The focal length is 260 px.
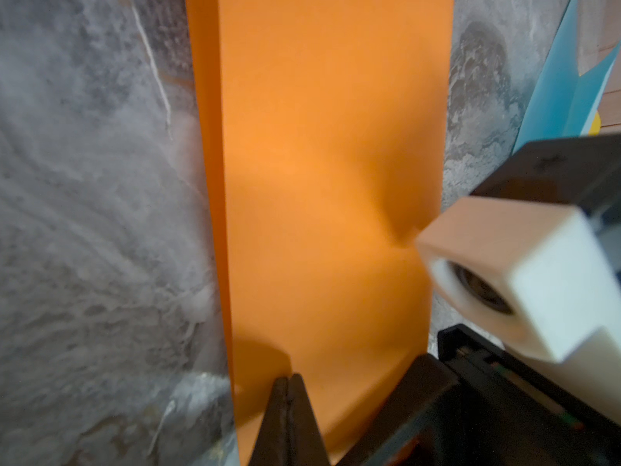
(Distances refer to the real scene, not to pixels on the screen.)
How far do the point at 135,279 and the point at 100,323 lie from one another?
0.040 feet

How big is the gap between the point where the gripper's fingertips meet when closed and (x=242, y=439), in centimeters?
2.2

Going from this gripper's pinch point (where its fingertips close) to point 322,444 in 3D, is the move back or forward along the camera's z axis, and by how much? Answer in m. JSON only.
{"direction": "back", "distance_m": 0.029}

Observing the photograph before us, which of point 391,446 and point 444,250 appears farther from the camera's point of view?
point 391,446

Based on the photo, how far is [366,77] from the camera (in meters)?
0.082

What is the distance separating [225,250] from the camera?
0.072m

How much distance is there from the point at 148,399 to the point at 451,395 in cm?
11.0

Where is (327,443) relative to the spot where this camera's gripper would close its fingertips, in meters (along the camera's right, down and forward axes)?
(0.014, 0.023, 0.003)

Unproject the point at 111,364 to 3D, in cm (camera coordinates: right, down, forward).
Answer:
(-5.1, 3.2, 6.2)

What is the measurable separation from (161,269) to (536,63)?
0.352 metres

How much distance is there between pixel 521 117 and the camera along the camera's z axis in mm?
249

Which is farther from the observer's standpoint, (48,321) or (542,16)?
(542,16)

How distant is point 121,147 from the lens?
0.196 feet

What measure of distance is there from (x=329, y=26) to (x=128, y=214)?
72mm

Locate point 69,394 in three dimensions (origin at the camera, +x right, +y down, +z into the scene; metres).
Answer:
(-0.058, 0.036, 0.057)

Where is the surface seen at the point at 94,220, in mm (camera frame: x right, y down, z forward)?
(-51, -3, 58)

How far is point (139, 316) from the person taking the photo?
0.215 feet

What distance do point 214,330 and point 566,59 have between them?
46.0 cm

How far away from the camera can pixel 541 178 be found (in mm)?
67

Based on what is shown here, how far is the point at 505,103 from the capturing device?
220 millimetres

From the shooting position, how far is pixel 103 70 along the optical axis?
0.056 metres

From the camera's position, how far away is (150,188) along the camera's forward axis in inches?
2.54

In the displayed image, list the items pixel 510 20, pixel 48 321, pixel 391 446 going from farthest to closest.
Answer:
1. pixel 510 20
2. pixel 391 446
3. pixel 48 321

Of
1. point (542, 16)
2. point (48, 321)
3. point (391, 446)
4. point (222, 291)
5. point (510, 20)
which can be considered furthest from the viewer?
point (542, 16)

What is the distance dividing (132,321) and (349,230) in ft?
0.223

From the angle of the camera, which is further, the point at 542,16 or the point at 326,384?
the point at 542,16

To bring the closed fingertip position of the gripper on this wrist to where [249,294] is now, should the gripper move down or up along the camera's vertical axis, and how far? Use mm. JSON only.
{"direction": "up", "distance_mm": 34}
